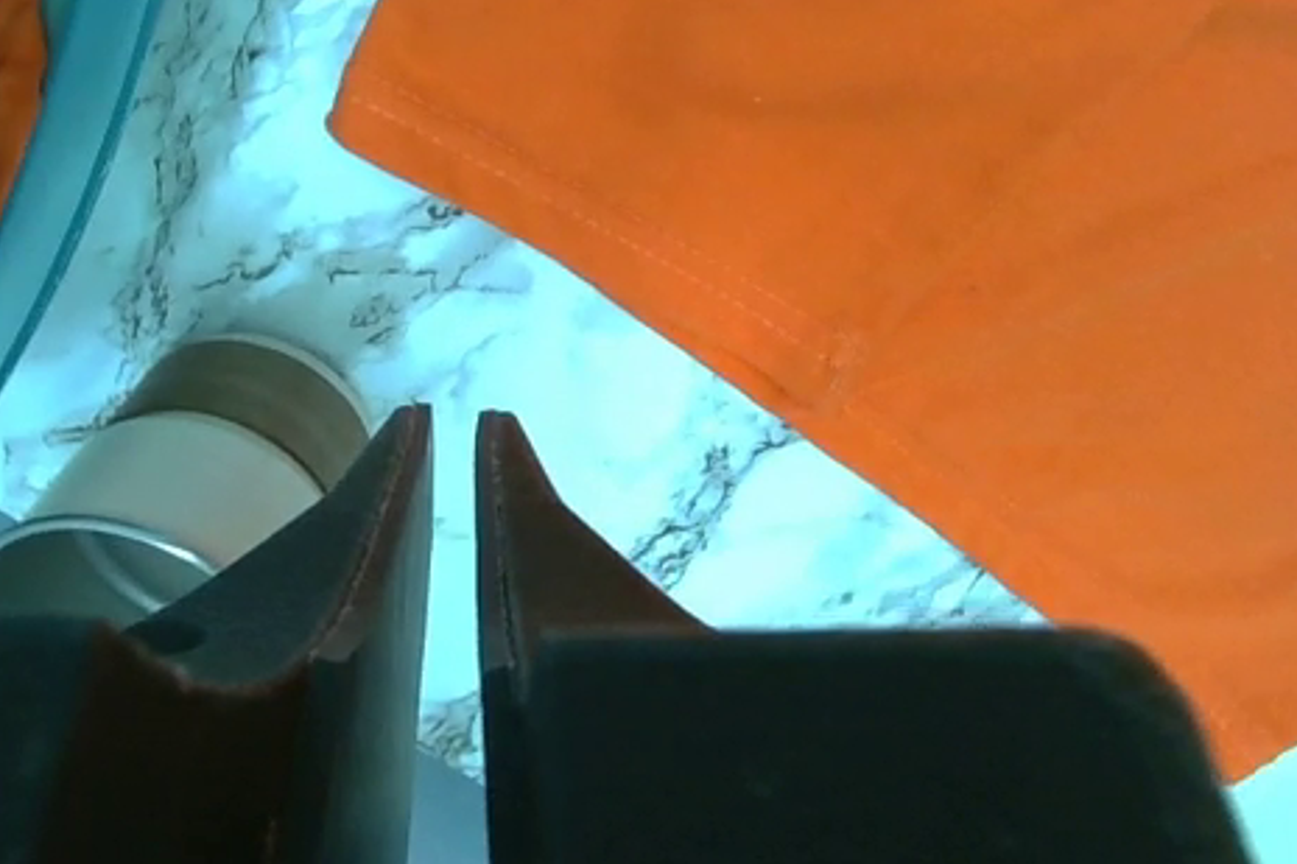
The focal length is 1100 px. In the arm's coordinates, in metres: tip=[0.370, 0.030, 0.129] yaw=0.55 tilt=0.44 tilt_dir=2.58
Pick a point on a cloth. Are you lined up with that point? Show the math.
Cloth: pixel (907, 15)
Where the gripper would land: (570, 163)
Offset right in the image ~ 0.066 m
Offset up in the image ~ 0.035 m
Image right, in the arm's axes = (cos(yaw), sin(yaw)) = (cos(0.55), sin(0.55)) = (0.853, 0.523)
Image up, in the arm's axes = (-sin(yaw), cos(yaw)) = (-0.523, 0.853)
Move = offset right * image right + offset up * image up = 0.066 * (0.853, 0.523) + 0.035 * (-0.523, 0.853) = (0.038, 0.064) m
Target = tip + move = (0.370, 0.030) + (0.038, 0.064) = (0.408, 0.094) m
Length of the move = sqrt(0.038**2 + 0.064**2) = 0.074 m
Lined up (within 0.02 m)? 0.074 >= 0.02, so no
